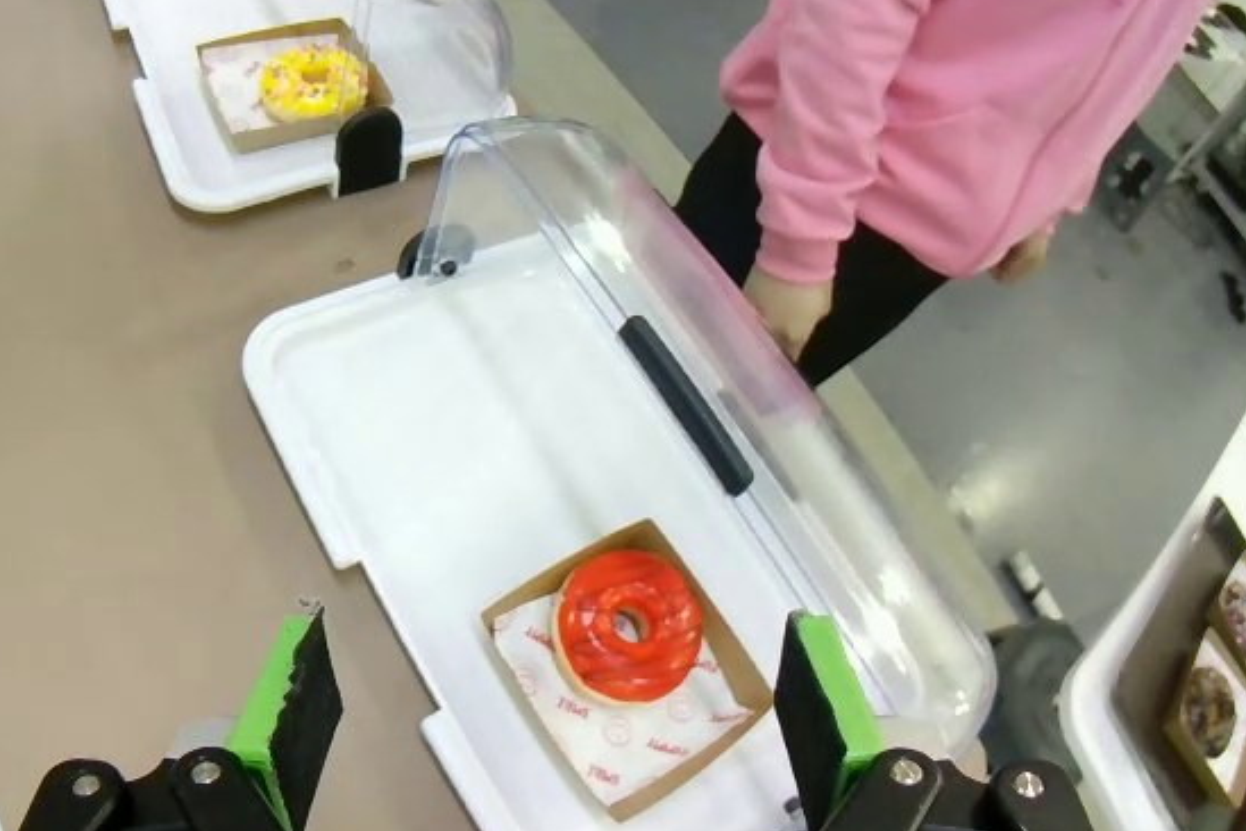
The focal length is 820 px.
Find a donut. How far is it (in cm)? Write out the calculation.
Pixel: (625, 614)
Opposite edges: (627, 550), (627, 702)
Size in pixels = 702 − 550 = 152 px
Real size ≈ 9.1 cm
Depth = focal length × real size ÷ size in pixels = 820 × 9.1 ÷ 152 = 49.1 cm
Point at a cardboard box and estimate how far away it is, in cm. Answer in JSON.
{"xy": [752, 689], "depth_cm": 47.5}
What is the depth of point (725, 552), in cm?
53.9
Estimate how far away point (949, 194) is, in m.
0.570
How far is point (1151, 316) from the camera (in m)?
2.542
